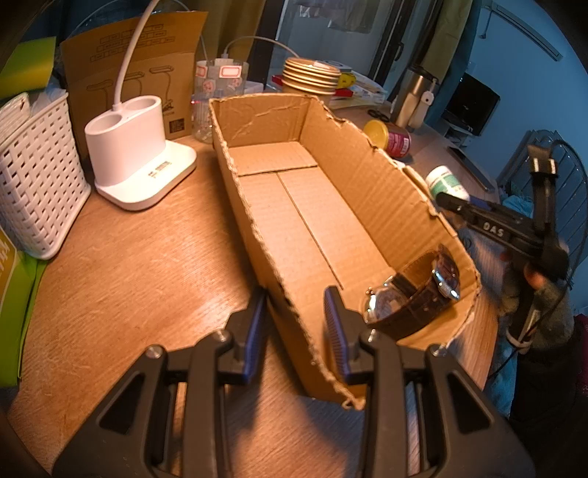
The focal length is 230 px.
> Looking at this photo, is the open cardboard box located at [287, 205] farther from the camera than the brown-strapped wristwatch located at [411, 298]?
Yes
> Which one is less deep in the scene, the surface at [132, 86] or the surface at [442, 90]?
The surface at [132, 86] is closest.
> the surface at [218, 71] further than 0.4 meters from cam
No
